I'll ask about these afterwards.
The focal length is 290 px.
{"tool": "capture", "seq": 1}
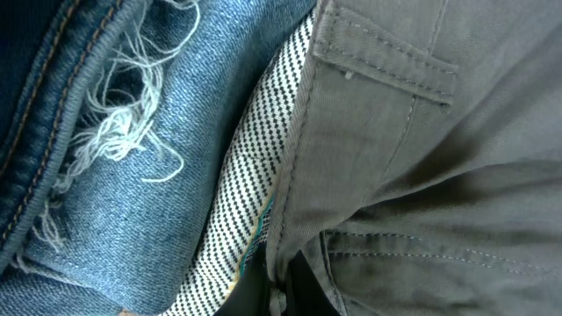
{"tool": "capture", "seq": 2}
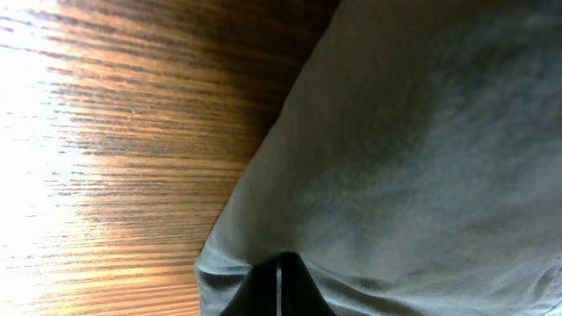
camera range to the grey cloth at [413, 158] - 7.7 cm
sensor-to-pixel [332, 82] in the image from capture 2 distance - 6.7 cm
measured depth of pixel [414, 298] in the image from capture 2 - 14.9 cm
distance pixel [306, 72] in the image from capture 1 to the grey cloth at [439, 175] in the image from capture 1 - 6.9 cm
